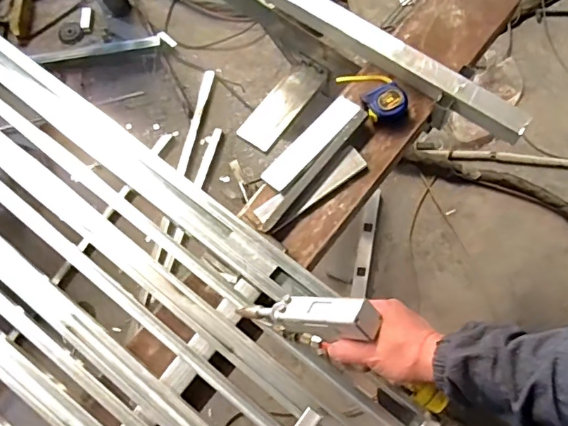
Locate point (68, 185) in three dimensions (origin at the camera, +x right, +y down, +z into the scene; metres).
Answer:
(-0.333, -0.042, 0.811)

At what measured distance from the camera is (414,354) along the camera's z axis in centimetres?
51.7

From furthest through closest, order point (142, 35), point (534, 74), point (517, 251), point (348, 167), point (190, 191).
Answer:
1. point (142, 35)
2. point (534, 74)
3. point (517, 251)
4. point (348, 167)
5. point (190, 191)

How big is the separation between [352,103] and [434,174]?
2.340 ft

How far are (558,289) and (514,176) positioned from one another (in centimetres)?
35.7

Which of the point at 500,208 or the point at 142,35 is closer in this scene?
the point at 500,208

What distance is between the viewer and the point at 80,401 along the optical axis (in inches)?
28.24

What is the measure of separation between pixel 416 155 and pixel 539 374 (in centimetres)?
111.3

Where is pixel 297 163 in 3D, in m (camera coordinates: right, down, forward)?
(0.023, -0.082, 0.827)

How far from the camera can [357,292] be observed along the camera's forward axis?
4.564ft

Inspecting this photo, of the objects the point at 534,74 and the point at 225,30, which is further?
the point at 225,30

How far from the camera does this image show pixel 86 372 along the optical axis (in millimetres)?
722

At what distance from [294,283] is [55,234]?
1.229 ft

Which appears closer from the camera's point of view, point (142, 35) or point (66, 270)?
point (66, 270)

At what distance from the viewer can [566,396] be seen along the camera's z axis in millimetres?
402

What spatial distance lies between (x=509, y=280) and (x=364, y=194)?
0.753 m

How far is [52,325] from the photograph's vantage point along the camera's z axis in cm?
73.7

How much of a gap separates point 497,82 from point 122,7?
49.48 inches

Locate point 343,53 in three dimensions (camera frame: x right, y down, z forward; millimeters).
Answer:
(115, -304, 961)

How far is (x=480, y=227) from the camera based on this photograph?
1.428 m

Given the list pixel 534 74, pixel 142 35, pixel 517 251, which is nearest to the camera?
pixel 517 251

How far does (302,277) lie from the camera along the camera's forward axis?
2.233 ft

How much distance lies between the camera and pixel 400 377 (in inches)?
20.30
